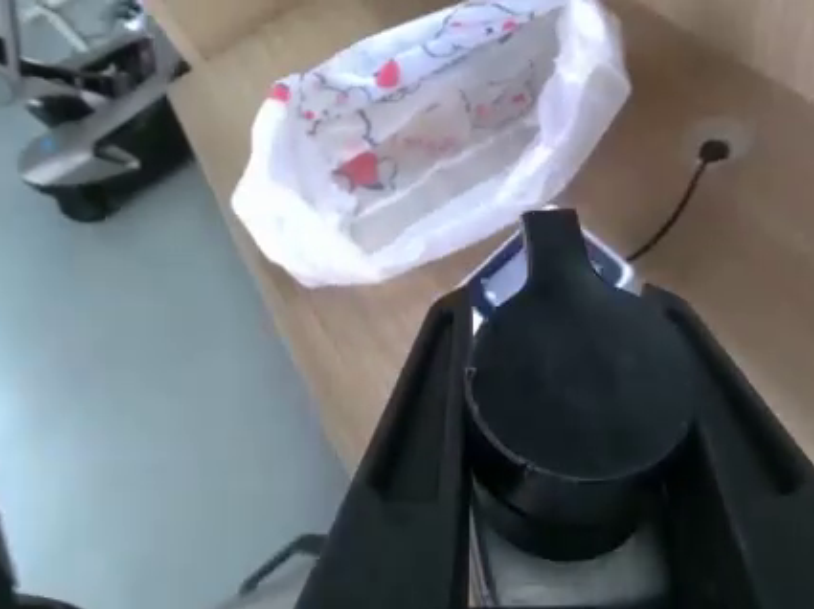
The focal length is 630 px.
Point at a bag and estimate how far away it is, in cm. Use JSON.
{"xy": [420, 140], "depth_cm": 60.0}
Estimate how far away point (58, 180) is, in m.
1.746
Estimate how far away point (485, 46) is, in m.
0.542
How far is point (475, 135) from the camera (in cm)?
60.1
